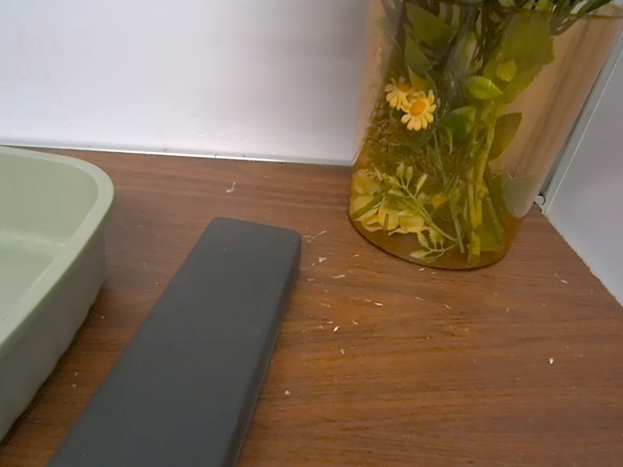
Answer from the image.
estimated depth of the spot at pixel (x=284, y=21) - 0.418m
far object the spot at pixel (x=431, y=284) vs the spot at pixel (x=46, y=342) - the spot at pixel (x=431, y=284)
camera-to-spot at pixel (x=404, y=256) distance - 0.336m
proximity winner the spot at pixel (x=247, y=345) vs the spot at pixel (x=331, y=149) - the spot at pixel (x=247, y=345)
